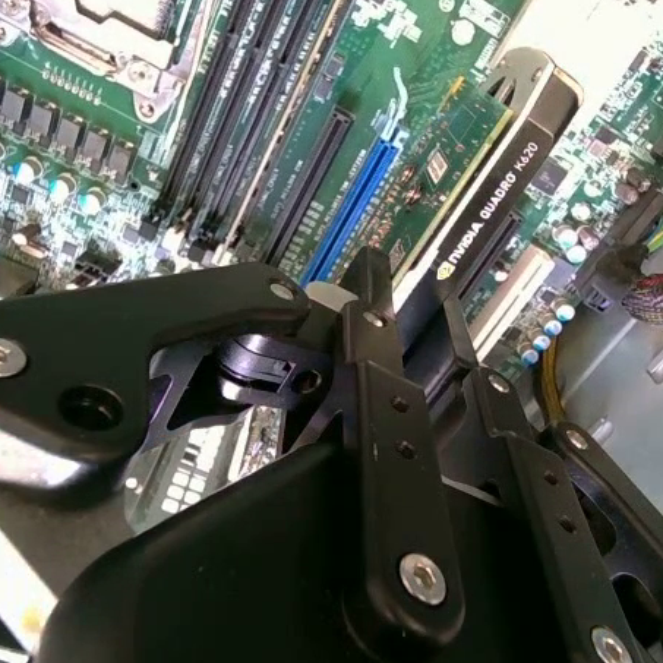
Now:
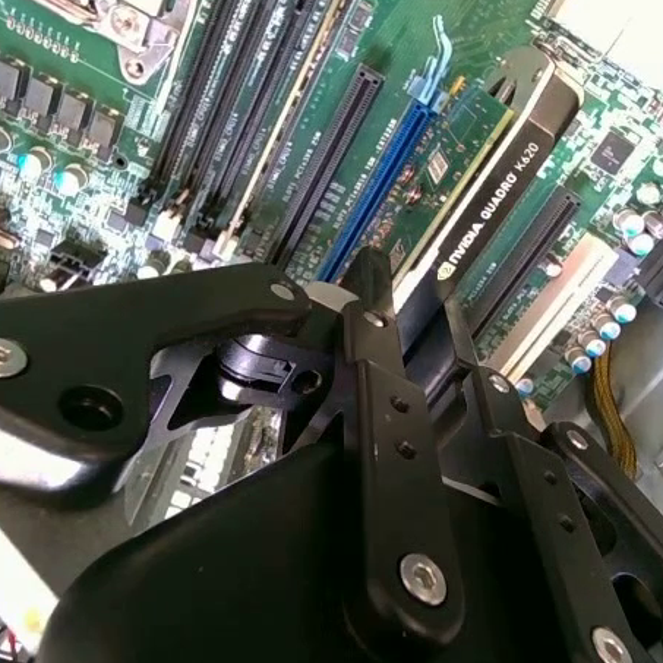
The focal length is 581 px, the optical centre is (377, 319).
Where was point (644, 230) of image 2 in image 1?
[578, 242]
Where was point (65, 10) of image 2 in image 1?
[90, 65]
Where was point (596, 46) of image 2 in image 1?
hidden
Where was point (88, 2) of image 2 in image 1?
[109, 57]
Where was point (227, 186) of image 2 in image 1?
[224, 206]
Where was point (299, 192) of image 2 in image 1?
[284, 210]
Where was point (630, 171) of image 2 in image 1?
[565, 192]
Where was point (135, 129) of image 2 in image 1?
[146, 158]
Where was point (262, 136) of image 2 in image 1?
[253, 164]
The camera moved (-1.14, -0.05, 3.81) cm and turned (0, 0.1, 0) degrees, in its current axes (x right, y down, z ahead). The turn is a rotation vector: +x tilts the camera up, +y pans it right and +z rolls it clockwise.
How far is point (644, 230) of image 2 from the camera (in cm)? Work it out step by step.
Match in image 1: (578, 242)
Lens distortion: small
Without the rotation = (578, 242) rotated by (0, -0.1, 0) degrees = (577, 242)
Parallax in x = 577 - 644 = -67 px
Pixels from centre = 577 - 377 = 200 px
Depth = (focal length * move right - pixels from centre * move ahead) / parallax = (581 * (-1.14) - 200 * 3.81) / (-67) = (-662.34 - 762) / (-67) = -1424.34 / (-67) = 21.3 cm
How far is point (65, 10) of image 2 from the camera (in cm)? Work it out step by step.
Match in image 1: (90, 65)
Lens distortion: small
Without the rotation = (90, 65) rotated by (0, -0.1, 0) degrees = (89, 65)
Parallax in y = 65 - 10 = 55 px
Pixels from centre = 65 - 319 = -254 px
Depth = (focal length * move down - pixels from centre * move ahead) / parallax = (581 * (-0.05) - (-254) * 3.81) / 55 = (-29.05 - (-967.74)) / 55 = 938.69 / 55 = 17.1 cm
